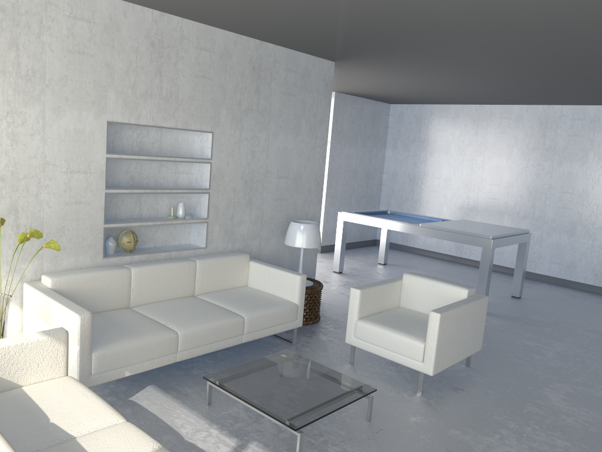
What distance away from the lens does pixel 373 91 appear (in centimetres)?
748

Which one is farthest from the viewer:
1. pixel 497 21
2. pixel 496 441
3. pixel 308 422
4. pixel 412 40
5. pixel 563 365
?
pixel 563 365

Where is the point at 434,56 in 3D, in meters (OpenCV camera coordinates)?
(1.19, -1.50, 4.62)

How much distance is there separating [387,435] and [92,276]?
2.15 metres

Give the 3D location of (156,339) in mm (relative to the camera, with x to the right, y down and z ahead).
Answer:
(-897, 707, 3239)

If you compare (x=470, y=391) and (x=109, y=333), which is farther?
(x=470, y=391)

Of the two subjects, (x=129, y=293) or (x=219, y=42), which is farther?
(x=219, y=42)

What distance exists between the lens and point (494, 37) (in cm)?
376

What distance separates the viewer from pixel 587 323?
563 cm

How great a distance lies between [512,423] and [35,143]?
351 cm

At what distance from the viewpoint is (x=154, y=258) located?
4114mm

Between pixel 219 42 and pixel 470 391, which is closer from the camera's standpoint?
pixel 470 391

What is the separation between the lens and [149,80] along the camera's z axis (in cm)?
384

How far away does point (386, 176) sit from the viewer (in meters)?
9.19

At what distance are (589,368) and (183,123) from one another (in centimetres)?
389

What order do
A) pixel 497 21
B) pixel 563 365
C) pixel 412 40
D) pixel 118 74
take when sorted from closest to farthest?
pixel 497 21 → pixel 118 74 → pixel 412 40 → pixel 563 365

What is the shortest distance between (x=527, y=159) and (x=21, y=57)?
6.64m

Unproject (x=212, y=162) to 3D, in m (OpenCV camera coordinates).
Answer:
(-0.74, -0.54, 4.39)

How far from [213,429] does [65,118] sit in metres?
2.20

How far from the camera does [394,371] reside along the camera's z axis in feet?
12.9

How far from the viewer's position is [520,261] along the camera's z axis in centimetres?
640

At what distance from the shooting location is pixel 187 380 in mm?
3497

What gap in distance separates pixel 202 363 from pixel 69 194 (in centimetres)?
150
